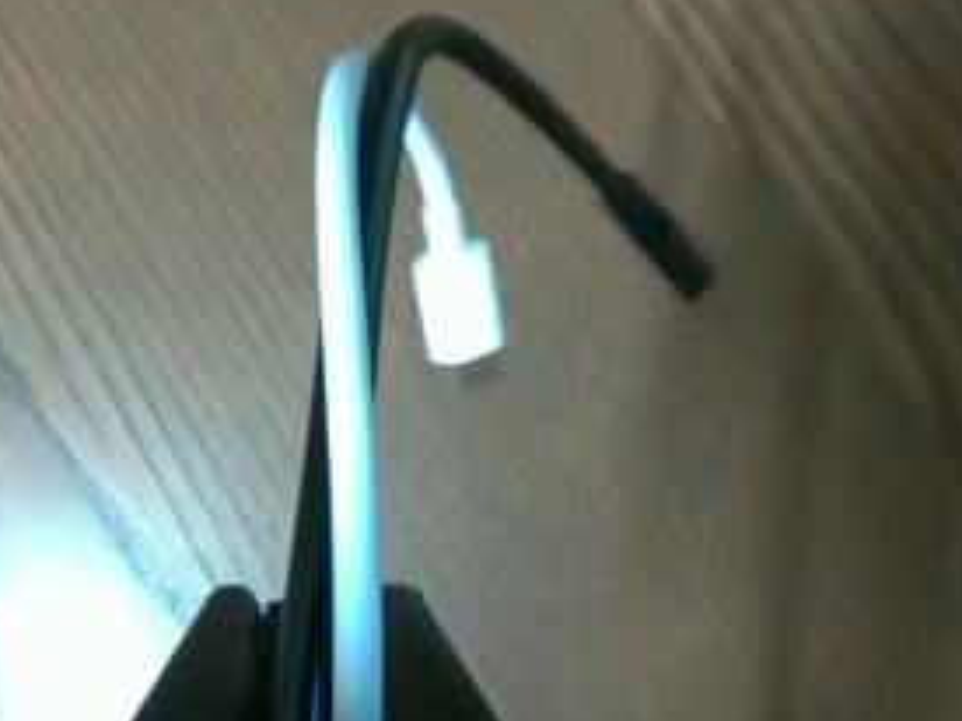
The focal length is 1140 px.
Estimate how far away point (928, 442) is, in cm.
28.9
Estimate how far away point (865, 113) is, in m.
0.302
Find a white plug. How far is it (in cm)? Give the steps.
Pixel: (456, 292)
Edge pixels: (451, 238), (467, 366)
Size in the image = √((467 − 451)² + (366 − 238)²) = 129 px
Real size ≈ 3.4 cm
Depth = focal length × real size ÷ size in the image = 1140 × 3.4 ÷ 129 = 30.0 cm
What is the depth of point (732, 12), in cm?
30.8
